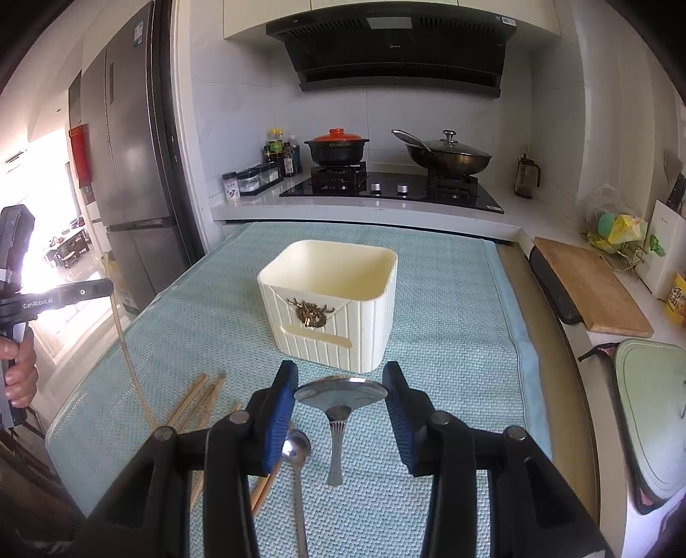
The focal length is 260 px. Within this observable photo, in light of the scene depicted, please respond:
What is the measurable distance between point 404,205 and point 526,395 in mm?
588

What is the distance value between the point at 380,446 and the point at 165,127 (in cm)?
104.7

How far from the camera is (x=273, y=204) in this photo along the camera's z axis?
2.605 feet

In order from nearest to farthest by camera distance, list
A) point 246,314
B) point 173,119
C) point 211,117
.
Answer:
1. point 246,314
2. point 173,119
3. point 211,117

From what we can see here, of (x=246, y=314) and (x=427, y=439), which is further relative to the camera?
(x=246, y=314)

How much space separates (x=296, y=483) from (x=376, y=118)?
1303 mm

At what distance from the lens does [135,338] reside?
1.366 ft

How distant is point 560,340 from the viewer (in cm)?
34.6

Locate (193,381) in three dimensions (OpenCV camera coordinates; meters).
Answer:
(-0.219, 0.126, 0.340)

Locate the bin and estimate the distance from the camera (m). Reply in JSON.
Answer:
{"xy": [330, 300], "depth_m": 0.282}

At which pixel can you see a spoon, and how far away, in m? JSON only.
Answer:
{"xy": [338, 396], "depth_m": 0.102}

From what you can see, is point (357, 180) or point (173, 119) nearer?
point (173, 119)

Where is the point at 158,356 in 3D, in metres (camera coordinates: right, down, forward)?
(-0.317, 0.105, 0.378)

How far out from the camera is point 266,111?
1.019 m

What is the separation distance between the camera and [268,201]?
2.757ft

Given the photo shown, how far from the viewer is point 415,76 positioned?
30.29 inches

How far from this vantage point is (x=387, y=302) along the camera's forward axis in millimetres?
310

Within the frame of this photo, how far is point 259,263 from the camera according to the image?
1.996 feet

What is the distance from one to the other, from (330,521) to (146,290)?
5.286ft
